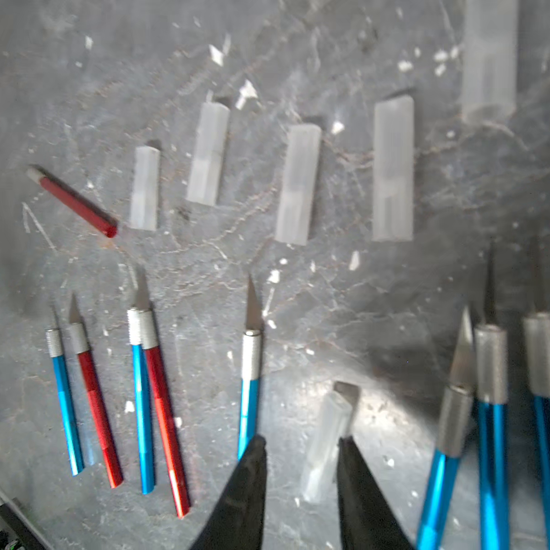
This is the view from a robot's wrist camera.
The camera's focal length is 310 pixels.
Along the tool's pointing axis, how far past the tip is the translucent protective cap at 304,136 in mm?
61mm
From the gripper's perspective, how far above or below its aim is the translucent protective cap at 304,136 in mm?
80mm up
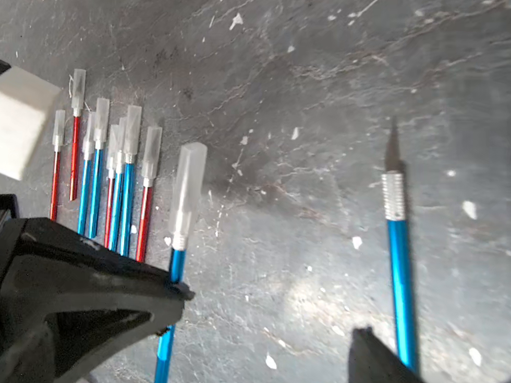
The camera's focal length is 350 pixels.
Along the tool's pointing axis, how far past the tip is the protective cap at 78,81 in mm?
306mm
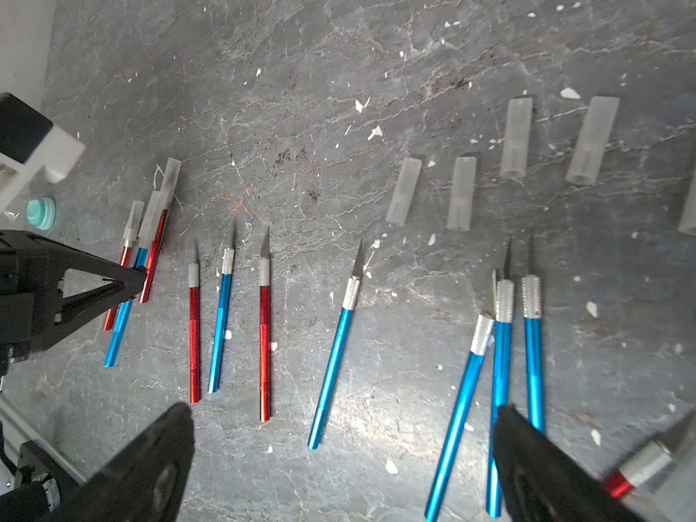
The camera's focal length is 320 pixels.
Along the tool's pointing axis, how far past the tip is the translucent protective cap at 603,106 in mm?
108mm
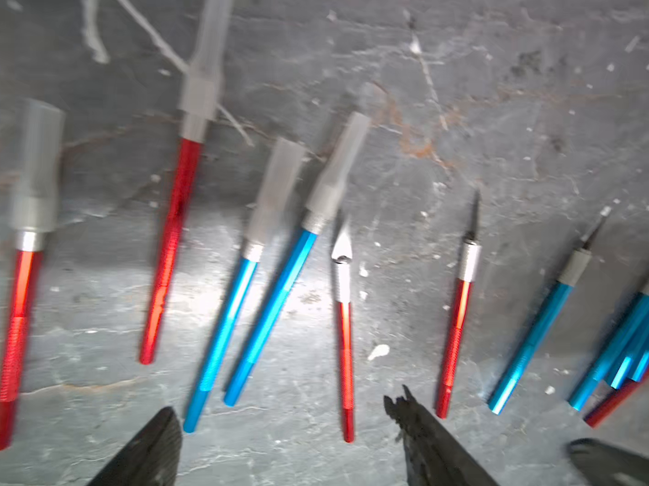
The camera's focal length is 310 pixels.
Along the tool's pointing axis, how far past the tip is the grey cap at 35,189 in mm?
41mm
